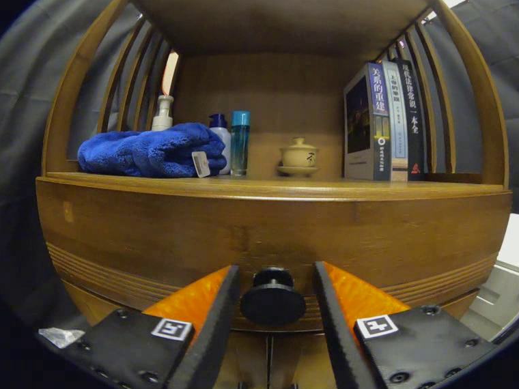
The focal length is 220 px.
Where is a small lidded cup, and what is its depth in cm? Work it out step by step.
Location: (299, 155)
Edges: (281, 156), (316, 158)
Size in pixels = sqrt((316 - 281)**2 + (158 - 156)**2) = 35 px
Actual size ~ 7.0 cm
Depth = focal length * actual size / size in pixels = 220 * 7.0 / 35 = 44.0 cm
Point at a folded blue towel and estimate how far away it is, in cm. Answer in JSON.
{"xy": [149, 151], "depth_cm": 18.7}
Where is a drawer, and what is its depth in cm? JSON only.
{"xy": [273, 237], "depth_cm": 14.7}
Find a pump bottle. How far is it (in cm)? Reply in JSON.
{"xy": [219, 144], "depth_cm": 32.6}
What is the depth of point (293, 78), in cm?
51.7
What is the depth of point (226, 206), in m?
0.148
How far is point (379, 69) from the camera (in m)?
0.334
